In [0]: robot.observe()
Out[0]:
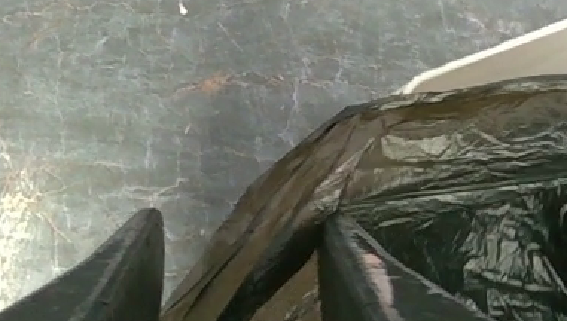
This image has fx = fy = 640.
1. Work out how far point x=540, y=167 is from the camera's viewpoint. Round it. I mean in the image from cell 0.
0.16 m
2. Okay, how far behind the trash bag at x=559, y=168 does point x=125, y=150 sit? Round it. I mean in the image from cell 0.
0.27 m
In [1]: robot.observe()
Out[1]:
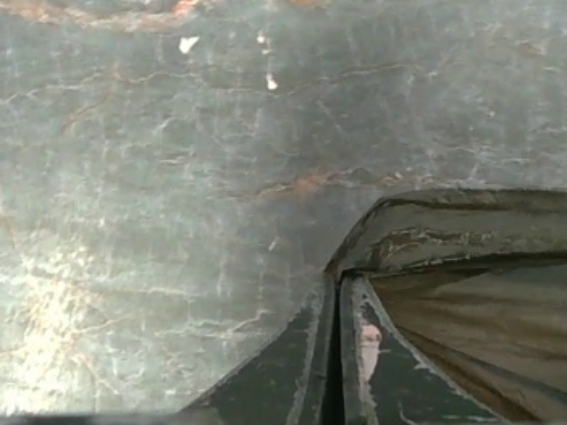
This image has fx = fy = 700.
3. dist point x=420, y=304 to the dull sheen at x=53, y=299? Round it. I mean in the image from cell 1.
0.19 m
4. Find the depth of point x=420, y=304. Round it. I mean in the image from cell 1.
0.37 m
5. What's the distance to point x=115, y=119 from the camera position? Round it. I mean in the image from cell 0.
0.43 m
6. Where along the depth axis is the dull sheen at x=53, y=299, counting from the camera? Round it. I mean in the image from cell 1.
0.36 m
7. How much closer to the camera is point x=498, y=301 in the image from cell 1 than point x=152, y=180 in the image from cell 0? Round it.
0.07 m
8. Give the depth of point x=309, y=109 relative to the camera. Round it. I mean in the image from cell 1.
0.37 m
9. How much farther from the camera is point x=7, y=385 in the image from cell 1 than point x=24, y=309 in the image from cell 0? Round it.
0.27 m
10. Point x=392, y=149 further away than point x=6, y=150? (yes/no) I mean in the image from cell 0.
no
